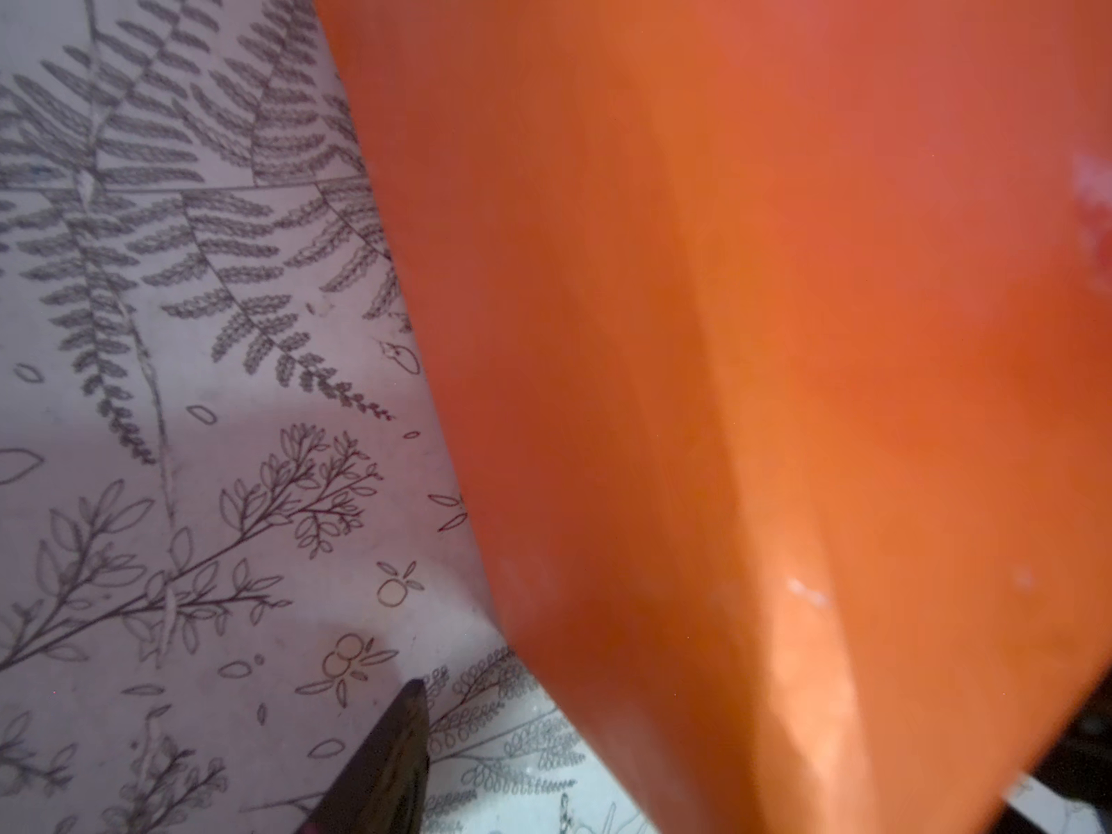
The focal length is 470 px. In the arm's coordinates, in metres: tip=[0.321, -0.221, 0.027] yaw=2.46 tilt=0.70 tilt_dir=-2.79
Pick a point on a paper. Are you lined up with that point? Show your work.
Paper: pixel (189, 557)
Spot straight below the gripper: (507, 676)
Gap right in the image ≈ -0.064 m
Gap up in the image ≈ 0.029 m
Image right, in the arm's axes = (cos(yaw), sin(yaw)) = (cos(2.46), sin(2.46)) = (-0.777, 0.630)
Image up, in the arm's axes = (-sin(yaw), cos(yaw)) = (-0.630, -0.777)
Move = gap right × image right + gap up × image up = -0.064 × (-0.777, 0.630) + 0.029 × (-0.630, -0.777) = (0.031, -0.063) m
Target = tip + move = (0.321, -0.221) + (0.031, -0.063) = (0.352, -0.284) m
Length of the move = √(0.031² + (-0.063)²) = 0.070 m
Lined up (within 0.02 m)? 0.070 ≥ 0.02, so no
